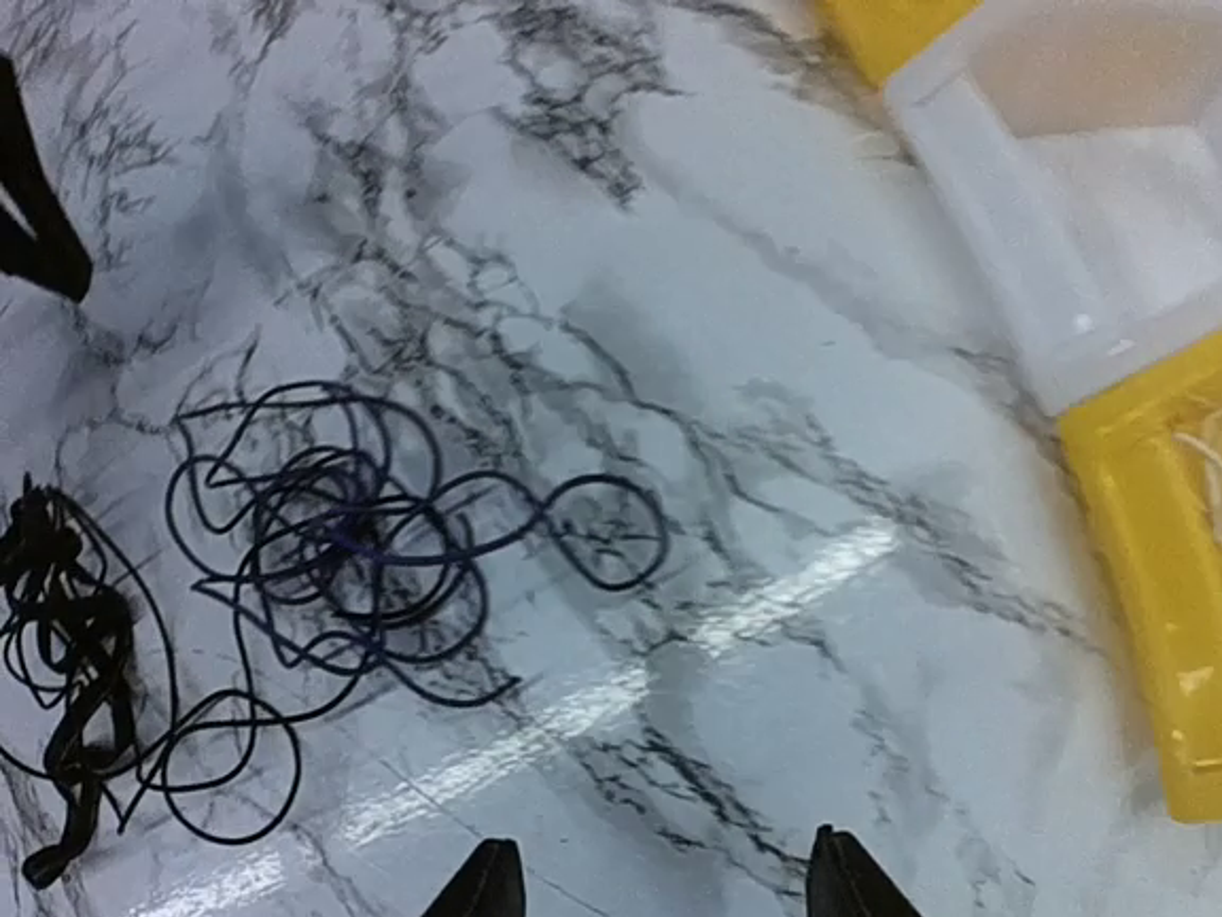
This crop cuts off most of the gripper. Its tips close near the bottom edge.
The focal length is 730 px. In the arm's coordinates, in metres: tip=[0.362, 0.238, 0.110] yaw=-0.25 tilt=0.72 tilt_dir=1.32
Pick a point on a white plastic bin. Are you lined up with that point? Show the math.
White plastic bin: at (1138, 160)
Going straight down, the gripper lands at: (666, 792)
Gap right in the picture ≈ 0.194 m
Gap up in the picture ≈ 0.216 m
Picture right, in the arm's axes = (cos(yaw), sin(yaw)) = (cos(-0.25), sin(-0.25)) = (0.969, -0.247)
Picture up, in the arm's axes = (-sin(yaw), cos(yaw)) = (0.247, 0.969)
Move = gap right × picture right + gap up × picture up = 0.194 × (0.969, -0.247) + 0.216 × (0.247, 0.969) = (0.241, 0.161) m
New position = tip + move = (0.362, 0.238) + (0.241, 0.161) = (0.603, 0.399) m
Length of the move = √(0.241² + 0.161²) = 0.290 m
Lined up (within 0.02 m)? 0.290 ≥ 0.02, so no
